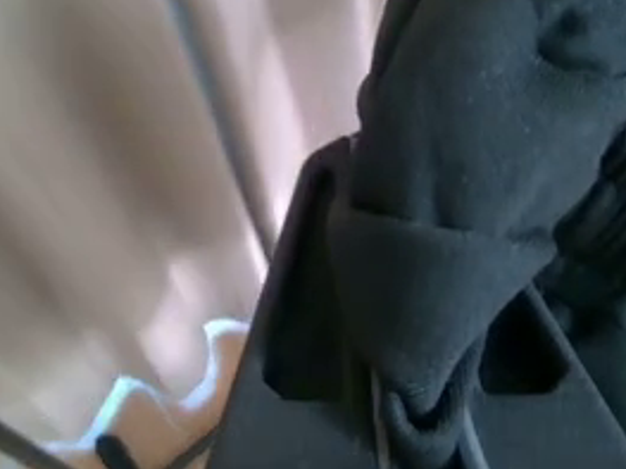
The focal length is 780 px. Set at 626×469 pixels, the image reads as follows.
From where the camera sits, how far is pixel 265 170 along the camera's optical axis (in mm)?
1031

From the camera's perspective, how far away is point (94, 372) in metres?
1.24

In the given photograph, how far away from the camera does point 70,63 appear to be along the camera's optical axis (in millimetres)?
807

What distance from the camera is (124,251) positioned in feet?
3.35

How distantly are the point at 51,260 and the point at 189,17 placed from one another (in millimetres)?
351

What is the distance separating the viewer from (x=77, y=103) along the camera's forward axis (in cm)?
85.4

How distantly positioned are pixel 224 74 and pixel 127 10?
0.15 m

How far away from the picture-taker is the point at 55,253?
92.4 centimetres

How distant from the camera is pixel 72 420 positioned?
126.0cm

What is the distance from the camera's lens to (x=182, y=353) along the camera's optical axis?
1264 millimetres

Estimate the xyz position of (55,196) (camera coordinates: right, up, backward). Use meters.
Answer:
(-0.284, 0.043, -0.862)

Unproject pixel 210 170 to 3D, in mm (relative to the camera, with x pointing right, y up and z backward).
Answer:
(-130, 82, -983)

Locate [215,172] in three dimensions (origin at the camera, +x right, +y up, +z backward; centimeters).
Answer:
(-12.5, 8.0, -98.9)

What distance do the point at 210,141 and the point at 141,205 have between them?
160mm

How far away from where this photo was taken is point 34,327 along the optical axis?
1.05 m
